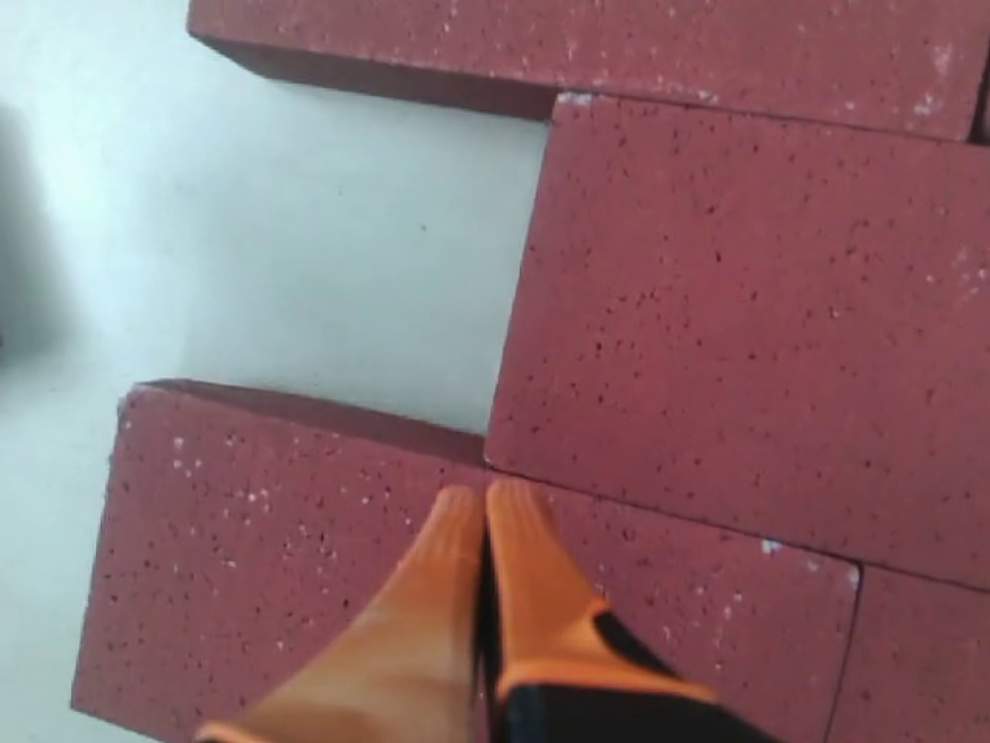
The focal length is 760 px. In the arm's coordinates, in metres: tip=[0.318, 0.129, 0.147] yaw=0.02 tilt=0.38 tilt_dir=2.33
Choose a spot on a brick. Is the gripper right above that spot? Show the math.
Brick: pixel (296, 542)
Going straight down, the gripper lands at: (581, 417)
Gap right in the image: about -0.091 m
Gap up in the image: about -0.046 m
Image right, in the arm's axes = (cos(yaw), sin(yaw)) = (cos(0.02), sin(0.02)) = (1.000, 0.020)
Image up, in the arm's axes = (-sin(yaw), cos(yaw)) = (-0.020, 1.000)
Move = gap right * image right + gap up * image up = -0.091 * (1.000, 0.020) + (-0.046) * (-0.020, 1.000) = (-0.090, -0.048) m
Goal = tip + move = (0.318, 0.129) + (-0.090, -0.048) = (0.228, 0.081) m
Length of the move = sqrt((-0.090)^2 + (-0.048)^2) = 0.102 m
Lined up (within 0.02 m)? 0.102 >= 0.02, so no
